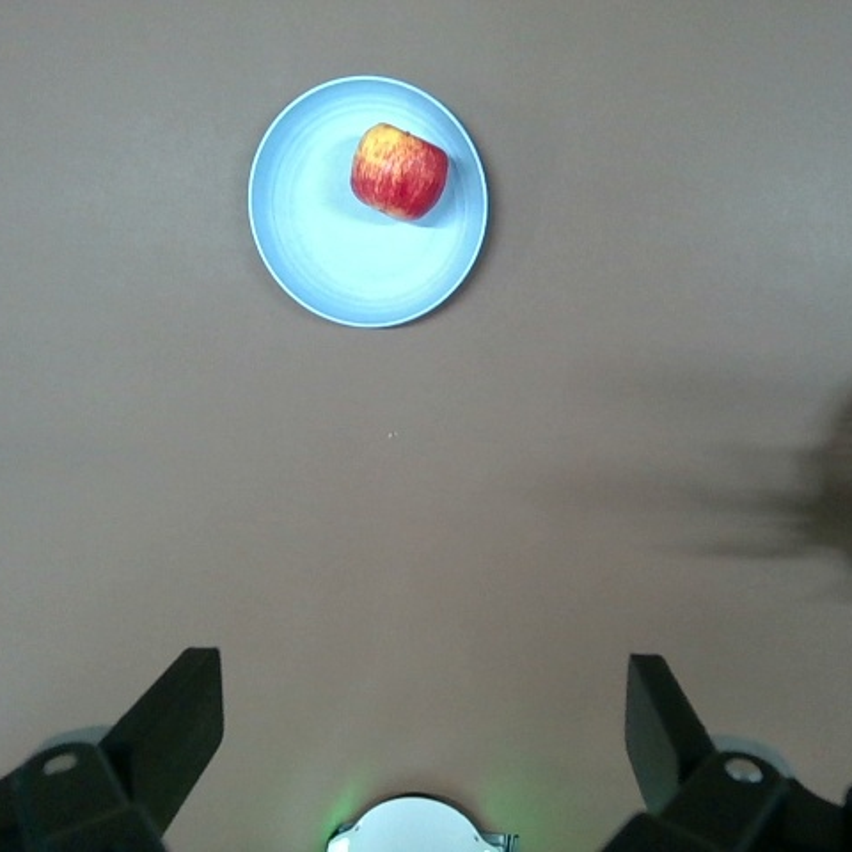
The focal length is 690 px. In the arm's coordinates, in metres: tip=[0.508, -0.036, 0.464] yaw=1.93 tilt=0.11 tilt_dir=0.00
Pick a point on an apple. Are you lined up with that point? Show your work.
Apple: pixel (398, 178)
Where the gripper would land: (476, 406)
Error right in the picture ≈ -0.053 m
Error up in the picture ≈ 0.186 m
Picture right, in the arm's axes = (cos(yaw), sin(yaw)) = (cos(1.93), sin(1.93)) = (-0.352, 0.936)
Picture up, in the arm's axes = (-sin(yaw), cos(yaw)) = (-0.936, -0.352)
Move = error right × picture right + error up × picture up = -0.053 × (-0.352, 0.936) + 0.186 × (-0.936, -0.352) = (-0.155, -0.115) m
Target = tip + move = (0.508, -0.036) + (-0.155, -0.115) = (0.353, -0.151) m
Distance to move = √((-0.155)² + (-0.115)²) = 0.193 m
Lined up (within 0.02 m)? 0.193 ≥ 0.02, so no
